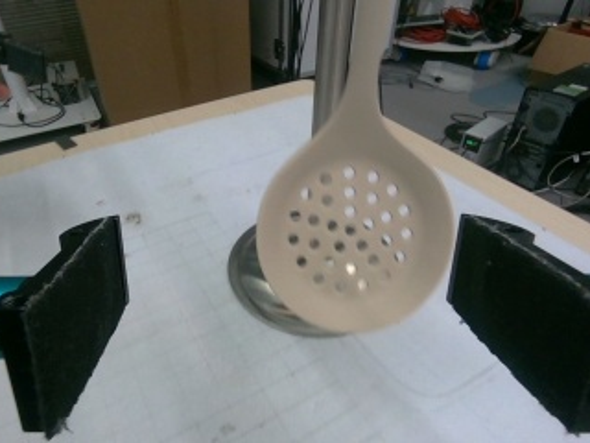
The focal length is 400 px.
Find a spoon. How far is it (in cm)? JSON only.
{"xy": [356, 240], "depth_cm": 20.6}
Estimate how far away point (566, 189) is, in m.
1.46
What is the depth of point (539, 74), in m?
2.22
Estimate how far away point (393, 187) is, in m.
0.20
